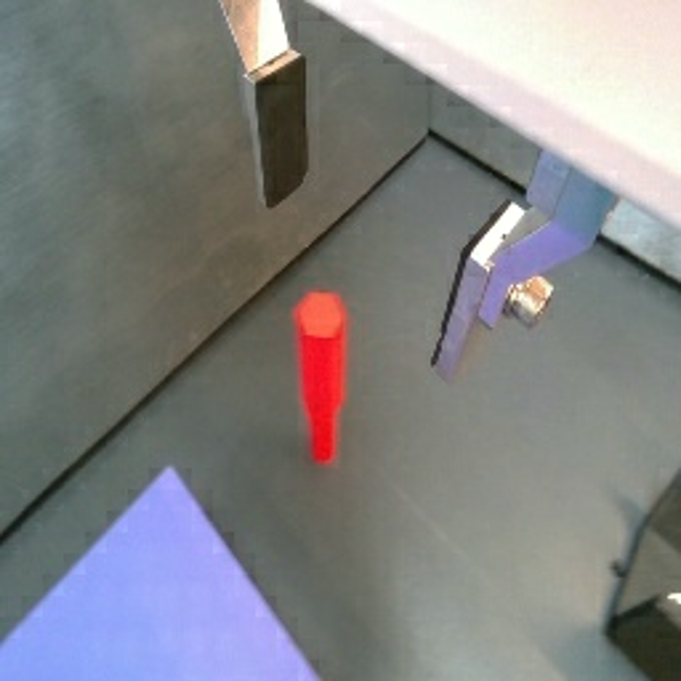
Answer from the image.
Comparing how far the spot at pixel [669, 254] and the spot at pixel [256, 57] are from the camera, the farther is the spot at pixel [669, 254].
distance from the spot at pixel [291, 25] to the spot at pixel [256, 57] is roughly 25.6 cm
Seen from the camera, the spot at pixel [206, 262] lies at a depth of 29.9 cm.
By my estimate, the spot at pixel [291, 25] is 33.5 cm from the camera.
The vector from the spot at pixel [206, 262] to the spot at pixel [434, 272] has a length of 18.1 cm.
The distance between the camera and the spot at pixel [67, 525] comes out to 24.4 cm.
Of the spot at pixel [381, 469] and the spot at pixel [434, 272], the more distant from the viewpoint is the spot at pixel [434, 272].
